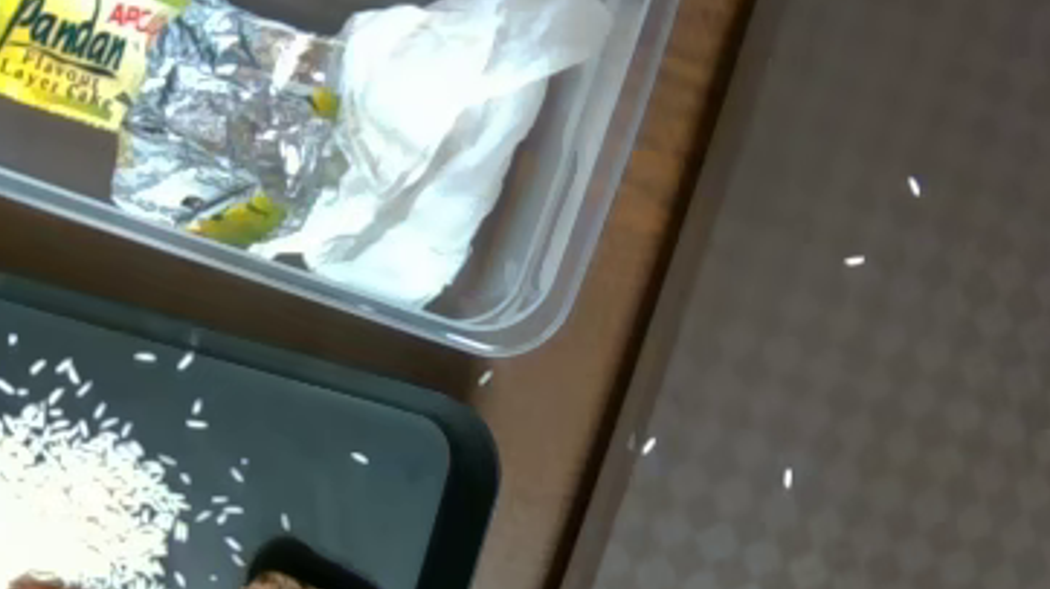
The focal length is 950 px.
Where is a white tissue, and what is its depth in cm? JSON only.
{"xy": [448, 62], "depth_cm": 28.2}
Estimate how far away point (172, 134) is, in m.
0.288
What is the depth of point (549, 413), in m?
0.328
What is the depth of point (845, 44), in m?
0.327
